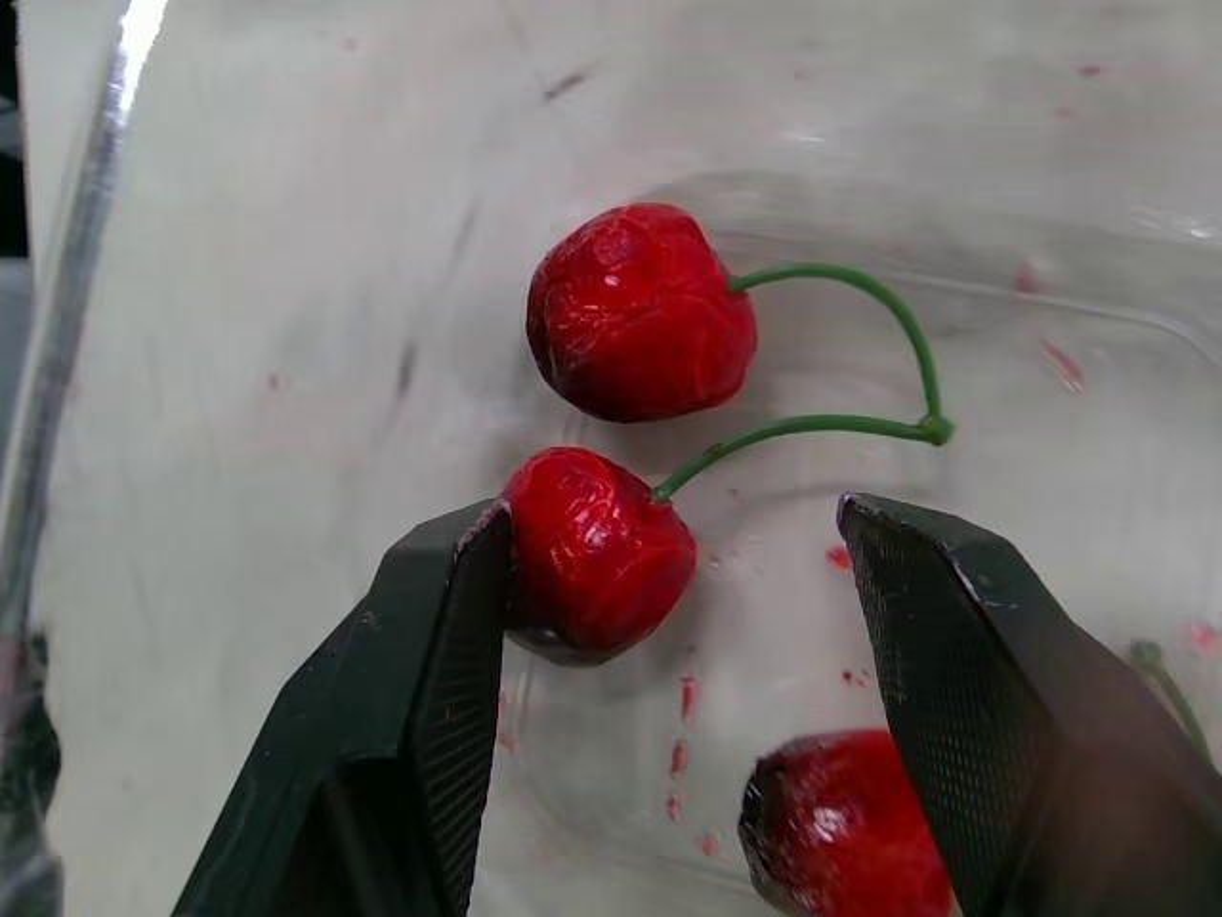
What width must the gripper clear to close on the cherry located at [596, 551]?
Best guess: 28 millimetres.
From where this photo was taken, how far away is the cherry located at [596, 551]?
It's 100 millimetres away.
